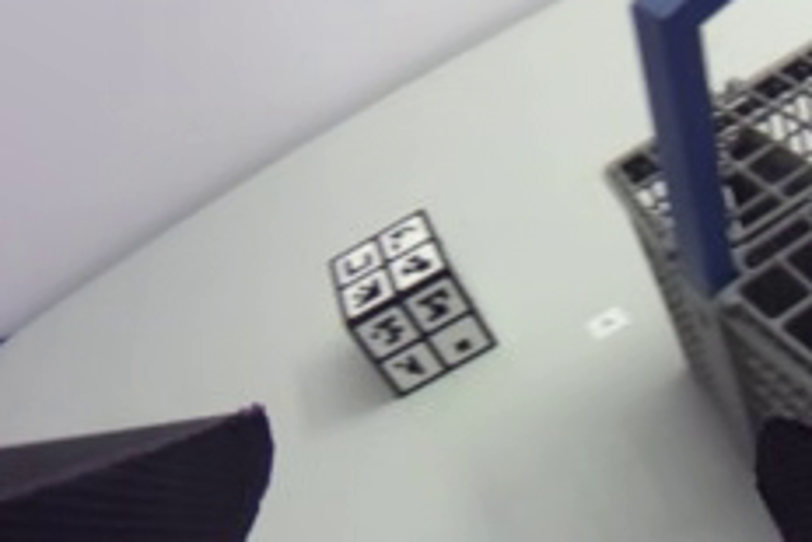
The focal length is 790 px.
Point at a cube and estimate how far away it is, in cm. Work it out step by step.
Pixel: (400, 295)
Edges: (370, 240), (442, 372)
Span in pixels = √((442 - 370)² + (372 - 240)²) = 150 px
True span ≈ 7.8 cm
Distance = focal length × true span / span in pixels = 790 × 7.8 / 150 = 41.1 cm
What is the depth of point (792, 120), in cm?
26.7
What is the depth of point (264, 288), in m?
0.544
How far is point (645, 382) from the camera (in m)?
0.359
